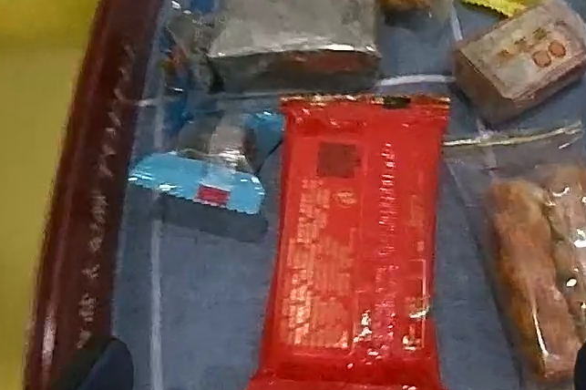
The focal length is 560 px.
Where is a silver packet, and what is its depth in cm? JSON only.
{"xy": [313, 37], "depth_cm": 19.7}
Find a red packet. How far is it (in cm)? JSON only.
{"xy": [349, 304], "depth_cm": 17.1}
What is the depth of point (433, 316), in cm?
18.2
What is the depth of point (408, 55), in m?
0.225
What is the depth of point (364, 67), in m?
0.205
